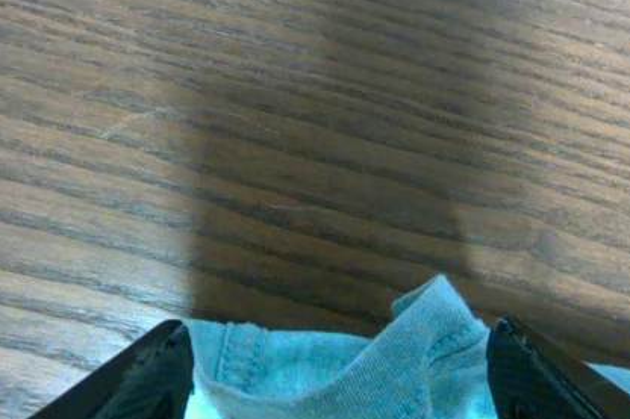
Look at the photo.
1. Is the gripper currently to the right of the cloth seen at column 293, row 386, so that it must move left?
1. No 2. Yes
2
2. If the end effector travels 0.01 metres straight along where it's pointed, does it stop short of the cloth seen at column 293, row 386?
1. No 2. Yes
2
